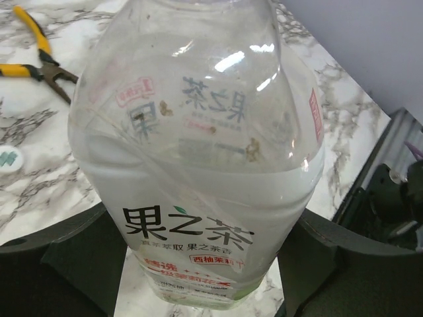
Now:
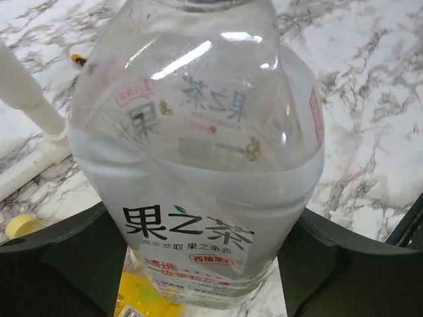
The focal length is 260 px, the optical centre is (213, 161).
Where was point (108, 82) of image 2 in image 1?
moved
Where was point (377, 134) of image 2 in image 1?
hidden
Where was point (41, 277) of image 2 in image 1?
on the gripper
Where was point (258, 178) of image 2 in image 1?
moved
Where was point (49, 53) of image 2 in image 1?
out of view
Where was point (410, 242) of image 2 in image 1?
hidden
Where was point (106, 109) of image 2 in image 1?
moved
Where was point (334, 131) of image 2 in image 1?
hidden
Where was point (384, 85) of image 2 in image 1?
hidden
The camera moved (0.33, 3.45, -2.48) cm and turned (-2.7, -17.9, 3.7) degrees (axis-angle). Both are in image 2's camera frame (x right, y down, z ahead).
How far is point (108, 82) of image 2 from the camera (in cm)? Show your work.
Same point in image 1: it moved, so can't triangulate
Depth ≈ 7.7 cm
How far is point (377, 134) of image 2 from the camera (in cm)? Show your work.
Same point in image 1: hidden, so can't triangulate
Depth ≈ 39.0 cm
